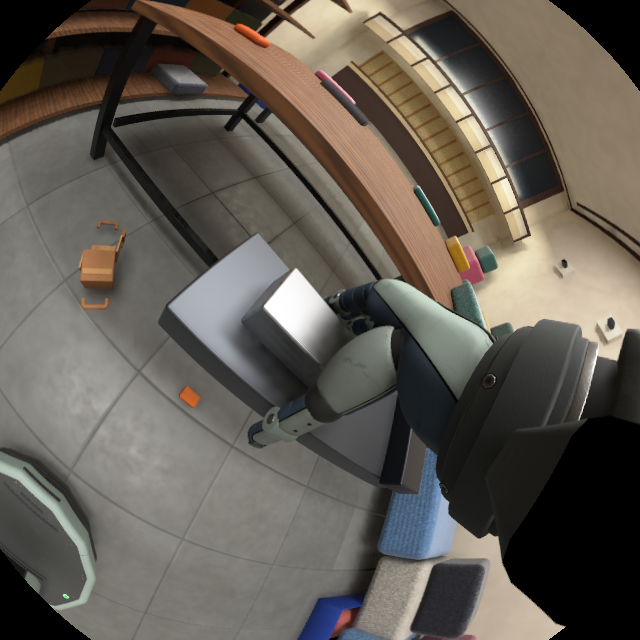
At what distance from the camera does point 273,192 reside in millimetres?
1681

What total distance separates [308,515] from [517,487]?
1436 millimetres

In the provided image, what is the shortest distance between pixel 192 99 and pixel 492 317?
451.8 centimetres

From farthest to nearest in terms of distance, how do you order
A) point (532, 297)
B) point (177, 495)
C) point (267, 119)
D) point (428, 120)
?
point (428, 120), point (532, 297), point (267, 119), point (177, 495)

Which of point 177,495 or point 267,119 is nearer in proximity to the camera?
point 177,495

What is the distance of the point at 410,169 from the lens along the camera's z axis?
369.4 centimetres

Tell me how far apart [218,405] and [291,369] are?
955 mm

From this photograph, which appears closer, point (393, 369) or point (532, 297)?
point (393, 369)

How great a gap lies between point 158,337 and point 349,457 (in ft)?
3.12

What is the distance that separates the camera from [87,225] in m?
0.62

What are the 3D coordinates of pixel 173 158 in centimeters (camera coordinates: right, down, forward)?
(-92.2, -101.7, 104.6)

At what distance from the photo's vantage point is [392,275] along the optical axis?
299.4 cm

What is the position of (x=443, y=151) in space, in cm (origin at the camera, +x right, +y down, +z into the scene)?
(229.2, -312.6, 319.6)

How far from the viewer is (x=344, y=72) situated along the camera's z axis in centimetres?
268.7

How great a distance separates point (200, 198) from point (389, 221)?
1.19 meters

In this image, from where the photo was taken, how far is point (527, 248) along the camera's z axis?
311.4cm

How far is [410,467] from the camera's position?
0.15 metres

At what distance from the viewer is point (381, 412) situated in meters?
0.18

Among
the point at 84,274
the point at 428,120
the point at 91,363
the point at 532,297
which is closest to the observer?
the point at 84,274

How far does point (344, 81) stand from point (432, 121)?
181.6 cm

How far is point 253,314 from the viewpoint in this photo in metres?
0.10

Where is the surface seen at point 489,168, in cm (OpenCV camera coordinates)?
(278.3, -248.7, 261.9)
